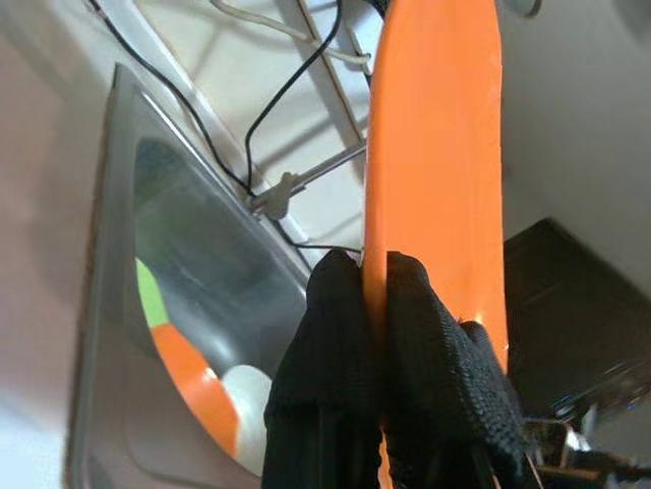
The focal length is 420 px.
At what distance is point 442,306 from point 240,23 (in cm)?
51.3

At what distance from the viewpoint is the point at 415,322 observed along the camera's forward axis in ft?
0.229

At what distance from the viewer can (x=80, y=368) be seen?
16.3 cm

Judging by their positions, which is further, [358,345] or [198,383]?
[198,383]

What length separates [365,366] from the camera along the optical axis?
6.2cm

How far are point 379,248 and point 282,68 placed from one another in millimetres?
520

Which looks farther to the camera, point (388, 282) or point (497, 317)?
point (497, 317)

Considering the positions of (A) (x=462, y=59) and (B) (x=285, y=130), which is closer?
(A) (x=462, y=59)

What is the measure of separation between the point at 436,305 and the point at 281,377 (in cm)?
3.0

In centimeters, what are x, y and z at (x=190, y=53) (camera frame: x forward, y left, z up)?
(49.1, 16.8, 23.3)

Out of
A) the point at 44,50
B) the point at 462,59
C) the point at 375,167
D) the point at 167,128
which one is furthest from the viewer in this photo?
the point at 167,128

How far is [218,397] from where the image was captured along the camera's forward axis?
458 millimetres

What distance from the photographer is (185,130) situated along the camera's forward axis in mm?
478

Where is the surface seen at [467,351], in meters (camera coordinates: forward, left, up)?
(0.068, -0.022, -0.017)

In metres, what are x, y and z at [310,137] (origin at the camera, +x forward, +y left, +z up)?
(0.632, 0.031, 0.170)

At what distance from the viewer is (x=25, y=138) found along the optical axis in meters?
0.213

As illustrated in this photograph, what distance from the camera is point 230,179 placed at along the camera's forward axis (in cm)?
55.6

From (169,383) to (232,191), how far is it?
358 mm

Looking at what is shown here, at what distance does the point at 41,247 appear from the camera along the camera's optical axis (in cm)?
18.1

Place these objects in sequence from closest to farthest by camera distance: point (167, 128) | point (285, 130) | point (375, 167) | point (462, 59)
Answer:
point (375, 167) → point (462, 59) → point (167, 128) → point (285, 130)

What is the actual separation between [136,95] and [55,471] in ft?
1.142

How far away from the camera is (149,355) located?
0.676 ft
